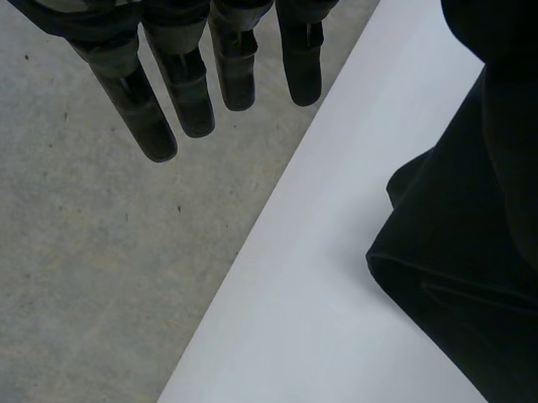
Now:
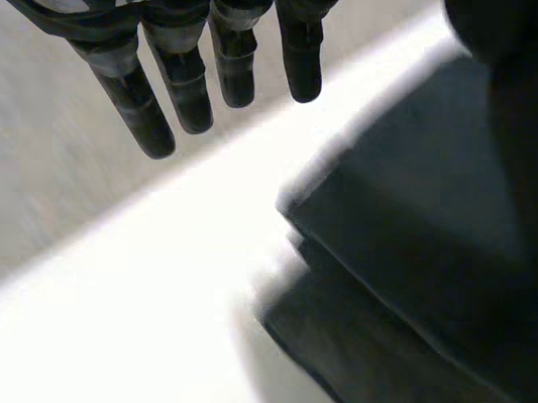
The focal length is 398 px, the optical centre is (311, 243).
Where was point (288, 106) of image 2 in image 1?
hidden
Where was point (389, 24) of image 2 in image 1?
out of view
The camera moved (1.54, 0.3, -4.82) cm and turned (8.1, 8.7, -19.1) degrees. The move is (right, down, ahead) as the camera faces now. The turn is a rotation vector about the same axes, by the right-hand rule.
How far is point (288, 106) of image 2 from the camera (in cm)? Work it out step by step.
In image 1: hidden, so can't triangulate
Estimated depth ≈ 60.0 cm
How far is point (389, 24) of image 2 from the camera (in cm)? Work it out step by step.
In image 1: out of view, so can't triangulate
Estimated depth ≈ 63.4 cm
